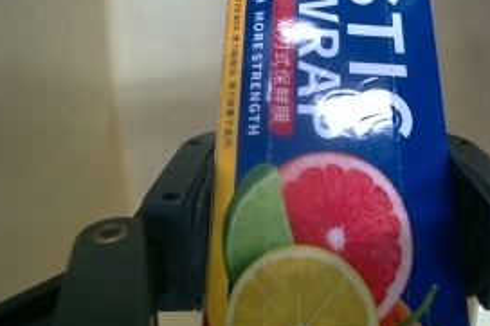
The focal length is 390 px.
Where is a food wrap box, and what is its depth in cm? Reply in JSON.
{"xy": [334, 274], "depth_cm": 7.5}
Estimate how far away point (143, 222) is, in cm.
7.1
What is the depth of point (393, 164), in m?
0.086
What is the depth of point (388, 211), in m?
0.083
